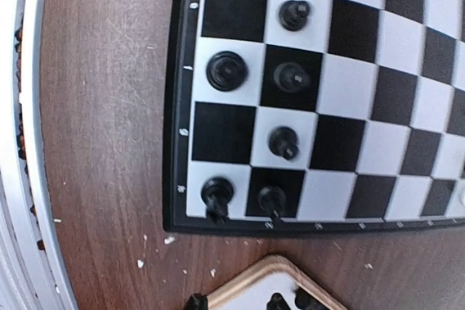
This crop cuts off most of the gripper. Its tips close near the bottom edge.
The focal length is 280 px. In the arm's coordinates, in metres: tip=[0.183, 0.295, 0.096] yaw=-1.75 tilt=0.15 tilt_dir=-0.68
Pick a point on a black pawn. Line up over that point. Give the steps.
Black pawn: pixel (226, 70)
Going straight down, the gripper lands at: (227, 220)
Offset right in the image ~ 0.001 m
Offset up in the image ~ 0.083 m
Image right, in the arm's axes = (cos(yaw), sin(yaw)) = (cos(-1.75), sin(-1.75)) = (-0.178, -0.984)
Image up, in the arm's axes = (-sin(yaw), cos(yaw)) = (0.984, -0.178)
Move = offset right * image right + offset up * image up = 0.001 * (-0.178, -0.984) + 0.083 * (0.984, -0.178) = (0.081, -0.016) m
Goal = tip + move = (0.183, 0.295) + (0.081, -0.016) = (0.264, 0.279) m
Distance to move = sqrt(0.081**2 + (-0.016)**2) = 0.083 m
Already lined up (within 0.02 m)? 0.083 >= 0.02, so no
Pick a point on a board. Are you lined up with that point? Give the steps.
Board: pixel (390, 48)
Going straight down, the gripper lands at: (227, 220)
Offset right in the image ~ 0.092 m
Offset up in the image ~ 0.098 m
Image right, in the arm's axes = (cos(yaw), sin(yaw)) = (cos(-1.75), sin(-1.75)) = (-0.178, -0.984)
Image up, in the arm's axes = (-sin(yaw), cos(yaw)) = (0.984, -0.178)
Move = offset right * image right + offset up * image up = 0.092 * (-0.178, -0.984) + 0.098 * (0.984, -0.178) = (0.080, -0.108) m
Goal = tip + move = (0.183, 0.295) + (0.080, -0.108) = (0.263, 0.187) m
Distance to move = sqrt(0.080**2 + (-0.108)**2) = 0.134 m
Lined up (within 0.02 m)? 0.134 >= 0.02, so no
